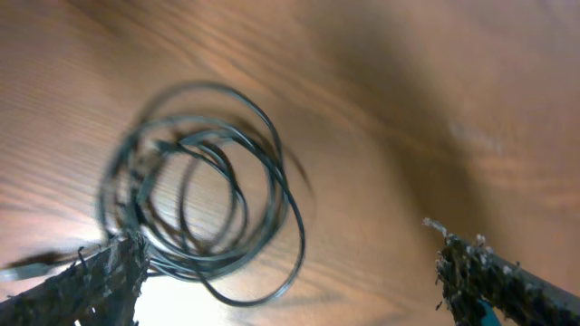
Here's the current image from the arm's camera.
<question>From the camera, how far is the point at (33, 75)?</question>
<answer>approx. 27.3 centimetres</answer>
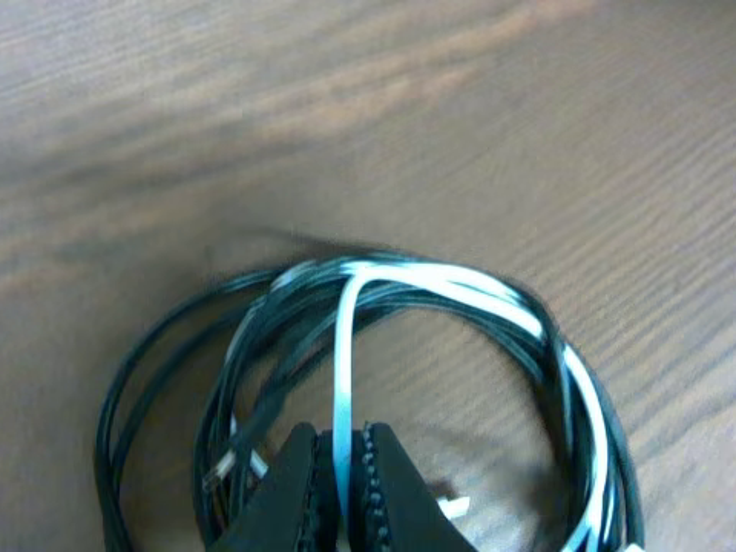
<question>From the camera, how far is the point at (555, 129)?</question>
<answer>approx. 22.9 centimetres</answer>
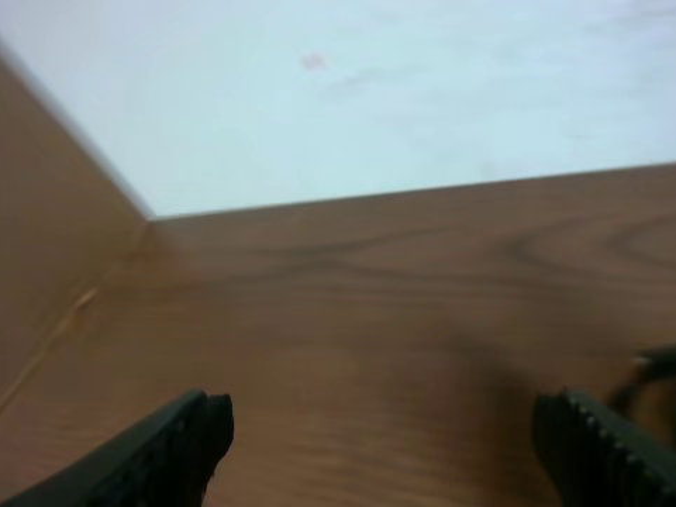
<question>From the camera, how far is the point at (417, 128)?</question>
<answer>approx. 45.8 centimetres</answer>
